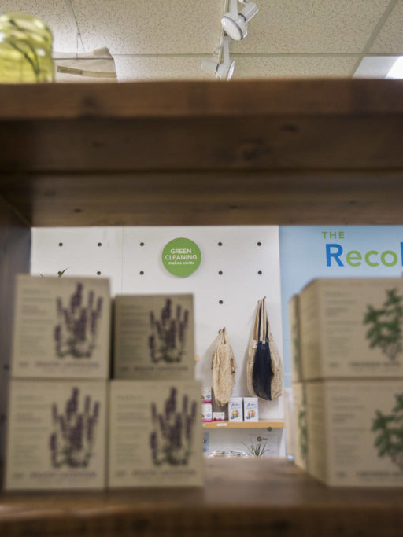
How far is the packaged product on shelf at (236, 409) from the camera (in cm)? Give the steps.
Opposite edges: (235, 397), (235, 422)
Physical size: about 21.5 cm
Size in pixels = 422 - 397 = 25 px
Focal length: about 540 px
Depth = focal length * physical size / size in pixels = 540 * 21.5 / 25 = 464.4 cm
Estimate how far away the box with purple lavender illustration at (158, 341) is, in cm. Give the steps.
Opposite edges: (153, 294), (153, 380)
Physical size: about 13.2 cm
Size in pixels = 380 - 294 = 86 px
Depth = focal length * physical size / size in pixels = 540 * 13.2 / 86 = 82.9 cm
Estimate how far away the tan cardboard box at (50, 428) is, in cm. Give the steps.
Opposite edges: (54, 380), (54, 490)
Physical size: about 14.8 cm
Size in pixels = 490 - 380 = 110 px
Depth = focal length * physical size / size in pixels = 540 * 14.8 / 110 = 72.7 cm
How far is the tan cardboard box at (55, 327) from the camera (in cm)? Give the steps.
Opposite edges: (60, 276), (60, 379)
Physical size: about 14.3 cm
Size in pixels = 379 - 276 = 103 px
Depth = focal length * physical size / size in pixels = 540 * 14.3 / 103 = 75.0 cm
